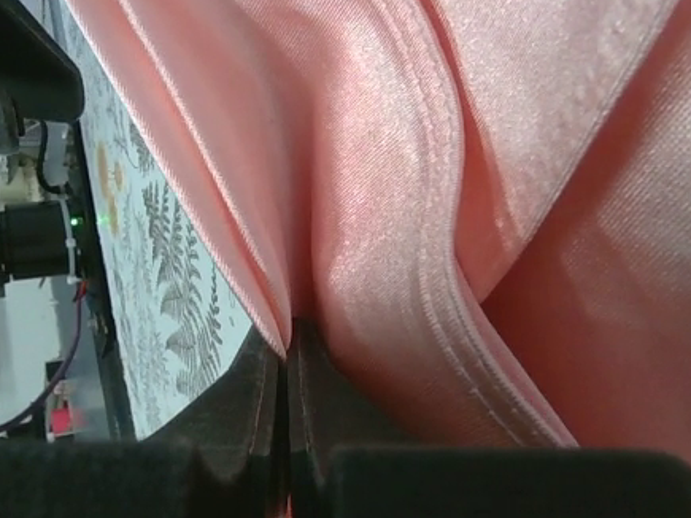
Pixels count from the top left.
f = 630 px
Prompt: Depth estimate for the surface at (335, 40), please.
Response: It's roughly 11.1 cm from the lens.

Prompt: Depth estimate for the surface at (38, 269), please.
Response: It's roughly 47.7 cm from the lens.

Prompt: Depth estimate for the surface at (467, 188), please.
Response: It's roughly 9.6 cm from the lens.

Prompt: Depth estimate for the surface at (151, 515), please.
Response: It's roughly 3.1 cm from the lens.

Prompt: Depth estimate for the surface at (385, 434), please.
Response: It's roughly 8.1 cm from the lens.

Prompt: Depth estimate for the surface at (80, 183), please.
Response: It's roughly 49.2 cm from the lens.

